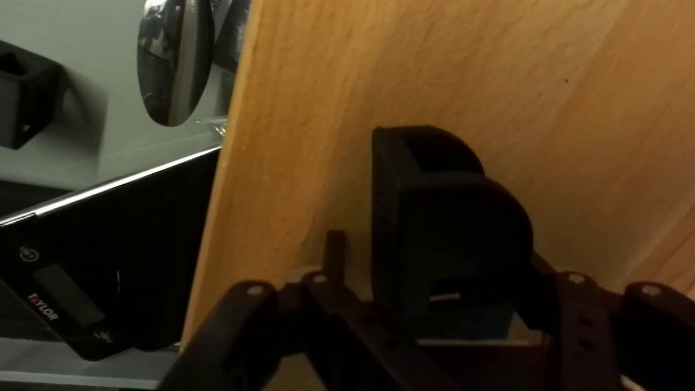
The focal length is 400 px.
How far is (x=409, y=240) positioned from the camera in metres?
0.115

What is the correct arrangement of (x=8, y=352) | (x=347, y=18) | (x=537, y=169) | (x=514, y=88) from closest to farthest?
(x=347, y=18) < (x=514, y=88) < (x=537, y=169) < (x=8, y=352)

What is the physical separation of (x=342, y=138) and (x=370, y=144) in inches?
0.43

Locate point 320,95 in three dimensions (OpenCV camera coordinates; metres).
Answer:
(-0.010, -0.035, 0.134)

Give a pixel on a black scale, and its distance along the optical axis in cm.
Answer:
[82,283], 29.8 cm

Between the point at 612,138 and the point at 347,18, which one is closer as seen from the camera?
the point at 347,18

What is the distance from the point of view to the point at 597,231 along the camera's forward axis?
0.619 ft

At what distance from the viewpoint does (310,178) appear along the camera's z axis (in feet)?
0.495

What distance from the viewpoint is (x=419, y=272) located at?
0.121 metres

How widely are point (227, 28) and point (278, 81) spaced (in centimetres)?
11.9

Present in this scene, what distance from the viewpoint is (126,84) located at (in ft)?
0.868

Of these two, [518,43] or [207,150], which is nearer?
[518,43]

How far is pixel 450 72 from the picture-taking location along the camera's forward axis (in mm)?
136

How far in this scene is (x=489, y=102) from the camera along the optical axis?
0.474 ft

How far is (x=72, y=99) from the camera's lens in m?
0.265

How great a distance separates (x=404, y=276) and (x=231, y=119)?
7.7 centimetres

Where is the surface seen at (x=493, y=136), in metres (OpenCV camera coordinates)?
(0.055, -0.023, 0.152)

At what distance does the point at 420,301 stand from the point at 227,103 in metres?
0.183
